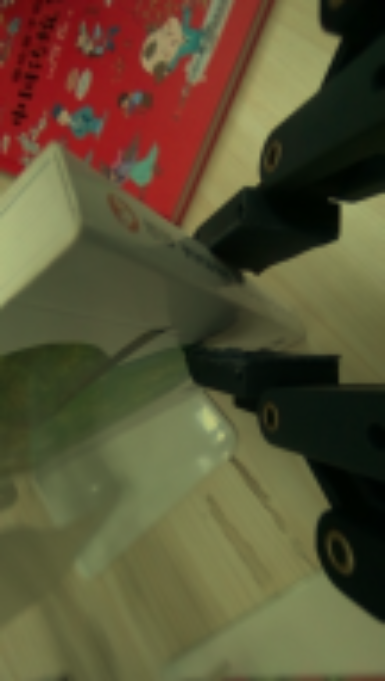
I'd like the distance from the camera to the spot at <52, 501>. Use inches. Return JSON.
{"estimate_in": 8.7}
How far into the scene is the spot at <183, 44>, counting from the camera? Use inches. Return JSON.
{"estimate_in": 7.0}
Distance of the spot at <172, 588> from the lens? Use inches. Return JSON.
{"estimate_in": 7.1}
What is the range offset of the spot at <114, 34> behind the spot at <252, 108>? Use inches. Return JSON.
{"estimate_in": 1.2}
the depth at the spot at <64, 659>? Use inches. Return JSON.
{"estimate_in": 8.4}
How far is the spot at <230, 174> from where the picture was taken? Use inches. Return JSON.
{"estimate_in": 6.9}
